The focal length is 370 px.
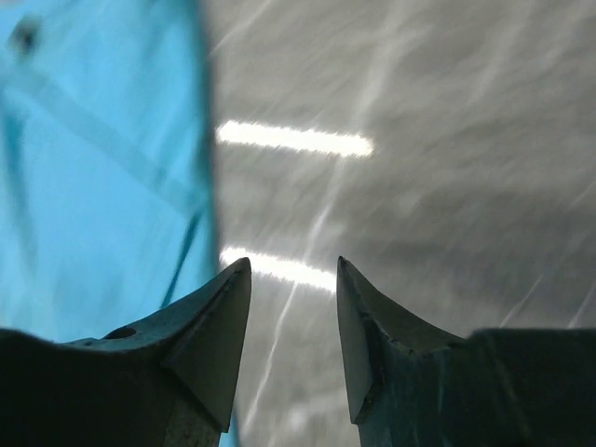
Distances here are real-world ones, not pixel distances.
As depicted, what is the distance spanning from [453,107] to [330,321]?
0.116m

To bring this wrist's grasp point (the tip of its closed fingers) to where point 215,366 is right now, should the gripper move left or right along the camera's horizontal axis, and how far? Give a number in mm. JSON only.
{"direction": "left", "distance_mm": 18}

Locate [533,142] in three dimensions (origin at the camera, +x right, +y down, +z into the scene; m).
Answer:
(0.087, -0.030, 0.138)

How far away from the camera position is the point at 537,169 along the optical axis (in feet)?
0.456

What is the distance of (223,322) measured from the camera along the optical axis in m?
0.103

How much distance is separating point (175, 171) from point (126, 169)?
3.9cm

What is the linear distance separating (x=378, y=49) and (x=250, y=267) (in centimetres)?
10.5

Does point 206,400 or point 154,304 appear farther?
point 154,304

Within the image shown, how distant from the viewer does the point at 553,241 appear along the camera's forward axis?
0.464 feet

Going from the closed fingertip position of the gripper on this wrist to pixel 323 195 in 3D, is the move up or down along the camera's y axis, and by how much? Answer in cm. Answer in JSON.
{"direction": "up", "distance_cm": 3.1}

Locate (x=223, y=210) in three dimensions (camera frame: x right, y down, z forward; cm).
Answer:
(-4.5, -0.6, 20.1)

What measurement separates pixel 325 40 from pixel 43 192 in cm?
23.0

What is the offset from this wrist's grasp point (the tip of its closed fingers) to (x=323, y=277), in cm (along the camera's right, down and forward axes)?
(1.5, 1.0, 3.6)

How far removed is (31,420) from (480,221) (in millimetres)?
153

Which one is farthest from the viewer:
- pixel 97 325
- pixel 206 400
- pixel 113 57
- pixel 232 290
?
pixel 97 325

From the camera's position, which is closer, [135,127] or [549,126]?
[549,126]

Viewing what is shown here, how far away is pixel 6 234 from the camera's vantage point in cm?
29.1

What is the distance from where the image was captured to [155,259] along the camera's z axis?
229 mm

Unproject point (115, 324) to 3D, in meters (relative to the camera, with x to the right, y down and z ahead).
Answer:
(-0.135, 0.073, 0.259)

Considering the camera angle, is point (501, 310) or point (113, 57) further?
point (113, 57)

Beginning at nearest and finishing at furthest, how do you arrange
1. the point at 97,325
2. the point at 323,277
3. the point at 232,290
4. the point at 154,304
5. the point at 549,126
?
the point at 232,290
the point at 549,126
the point at 323,277
the point at 154,304
the point at 97,325

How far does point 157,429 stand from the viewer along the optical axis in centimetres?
6.5

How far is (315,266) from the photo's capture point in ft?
0.609

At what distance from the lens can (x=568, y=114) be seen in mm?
132

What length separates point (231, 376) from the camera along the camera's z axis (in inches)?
4.44

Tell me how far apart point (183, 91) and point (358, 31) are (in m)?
0.097

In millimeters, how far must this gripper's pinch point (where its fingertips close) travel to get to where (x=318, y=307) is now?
49
